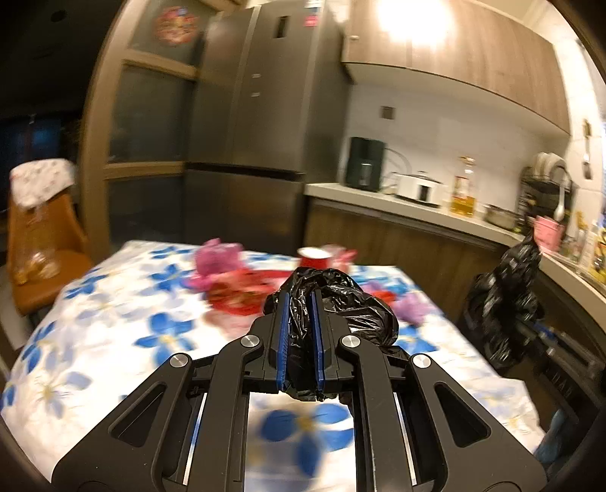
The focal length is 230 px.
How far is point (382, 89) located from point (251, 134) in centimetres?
97.9

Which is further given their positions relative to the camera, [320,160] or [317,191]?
[320,160]

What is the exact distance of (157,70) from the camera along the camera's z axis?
30.60 inches

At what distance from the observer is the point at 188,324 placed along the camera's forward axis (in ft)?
0.914

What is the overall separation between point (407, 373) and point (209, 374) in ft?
0.219

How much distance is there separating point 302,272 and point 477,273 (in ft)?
3.408

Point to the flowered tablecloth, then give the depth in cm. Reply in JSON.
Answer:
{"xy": [114, 322], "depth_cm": 22.6}

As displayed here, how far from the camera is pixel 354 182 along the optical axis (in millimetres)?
1205

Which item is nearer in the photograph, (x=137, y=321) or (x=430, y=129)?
(x=137, y=321)

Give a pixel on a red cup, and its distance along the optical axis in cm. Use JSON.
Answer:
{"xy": [314, 260], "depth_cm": 37.3}

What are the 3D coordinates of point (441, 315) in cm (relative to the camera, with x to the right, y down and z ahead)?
(30.0, 15.9, 40.7)

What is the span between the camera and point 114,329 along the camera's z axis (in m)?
0.216

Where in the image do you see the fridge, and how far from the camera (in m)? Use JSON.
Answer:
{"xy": [265, 132], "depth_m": 0.898}

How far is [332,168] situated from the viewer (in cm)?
130.6

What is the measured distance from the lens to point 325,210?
1026mm

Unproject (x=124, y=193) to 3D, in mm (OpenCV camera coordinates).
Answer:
(-876, -236, 888)

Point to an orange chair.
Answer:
[63, 222]

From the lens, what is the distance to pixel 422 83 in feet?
3.173

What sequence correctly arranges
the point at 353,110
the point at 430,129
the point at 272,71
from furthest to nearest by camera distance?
the point at 353,110
the point at 430,129
the point at 272,71

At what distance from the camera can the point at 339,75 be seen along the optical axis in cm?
102.3

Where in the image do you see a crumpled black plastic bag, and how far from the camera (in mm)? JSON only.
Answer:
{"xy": [352, 303], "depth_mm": 129}

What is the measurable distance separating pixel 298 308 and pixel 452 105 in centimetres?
165.5
